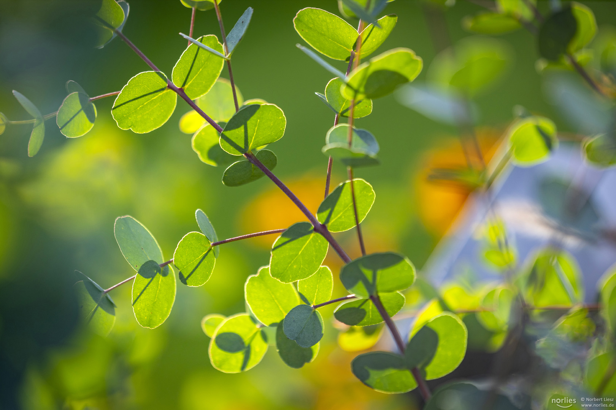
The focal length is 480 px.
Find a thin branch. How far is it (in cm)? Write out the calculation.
Position in the image: (248, 237)
Endpoints: (210, 245), (286, 229)
Size in the image = sqrt((286 - 210)**2 + (245 - 229)**2) = 78 px
Physical size ~ 2.7 cm
Distance from the camera = focal length * physical size / size in the image = 480 * 2.7 / 78 = 16.6 cm
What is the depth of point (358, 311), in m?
0.18
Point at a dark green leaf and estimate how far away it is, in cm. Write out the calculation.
Position in the image: (377, 274)
Endpoints: (340, 278), (415, 270)
Size in the image = sqrt((415 - 340)**2 + (278 - 270)**2) = 75 px
Physical size ~ 2.5 cm
Distance from the camera = focal length * physical size / size in the image = 480 * 2.5 / 75 = 16.0 cm
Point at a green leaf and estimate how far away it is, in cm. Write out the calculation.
Position in the image: (382, 74)
Endpoints: (342, 93), (419, 57)
Size in the image = sqrt((419 - 342)**2 + (93 - 57)**2) = 85 px
Physical size ~ 2.6 cm
Distance from the camera = focal length * physical size / size in the image = 480 * 2.6 / 85 = 14.7 cm
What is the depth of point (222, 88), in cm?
21.5
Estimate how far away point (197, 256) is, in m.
0.18
